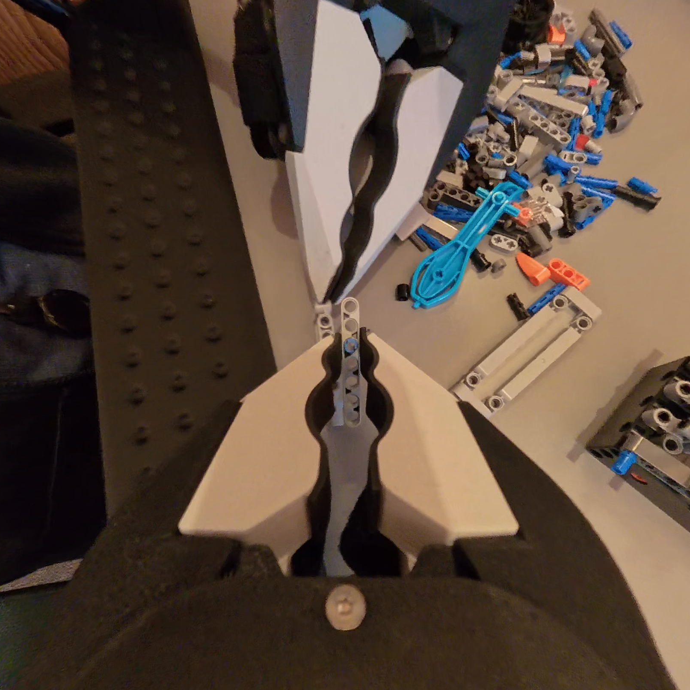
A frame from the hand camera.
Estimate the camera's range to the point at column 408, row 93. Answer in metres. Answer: 0.136 metres
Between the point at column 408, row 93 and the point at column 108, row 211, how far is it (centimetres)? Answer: 19.8 centimetres
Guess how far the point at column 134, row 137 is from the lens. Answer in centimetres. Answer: 24.8 centimetres
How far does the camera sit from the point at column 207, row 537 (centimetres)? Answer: 6.0 centimetres
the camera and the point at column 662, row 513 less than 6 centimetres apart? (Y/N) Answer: N
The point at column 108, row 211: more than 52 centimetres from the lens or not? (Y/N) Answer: N
